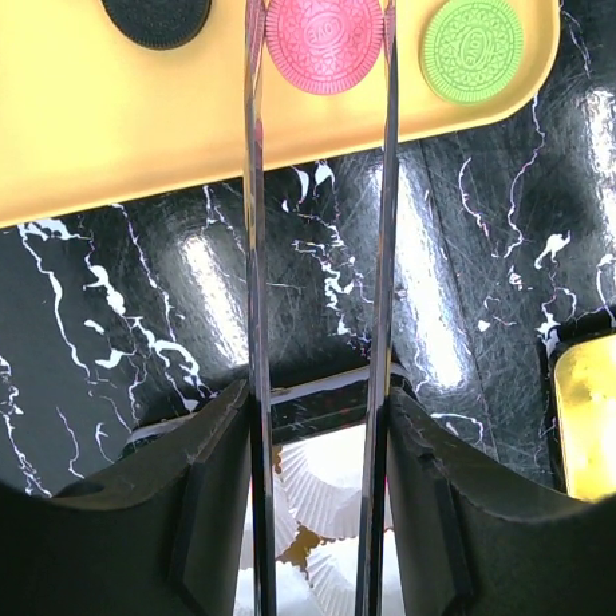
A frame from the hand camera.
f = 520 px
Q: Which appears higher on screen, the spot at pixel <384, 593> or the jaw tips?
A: The jaw tips are higher in the picture.
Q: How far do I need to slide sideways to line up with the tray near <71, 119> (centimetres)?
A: Something like 12.0 centimetres left.
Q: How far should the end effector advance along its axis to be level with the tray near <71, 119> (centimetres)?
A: 14.9 centimetres from the fingertips.
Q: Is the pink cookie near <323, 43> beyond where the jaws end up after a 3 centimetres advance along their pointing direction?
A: Yes
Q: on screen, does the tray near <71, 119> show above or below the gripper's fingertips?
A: The tray near <71, 119> appears above the gripper's fingertips in the image.
